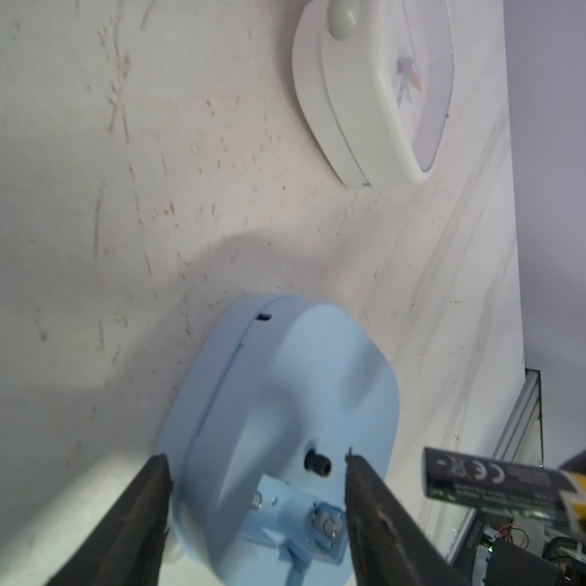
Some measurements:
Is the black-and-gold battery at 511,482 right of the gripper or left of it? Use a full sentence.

For alignment with the black-and-gold battery at 511,482, the direction of travel is right.

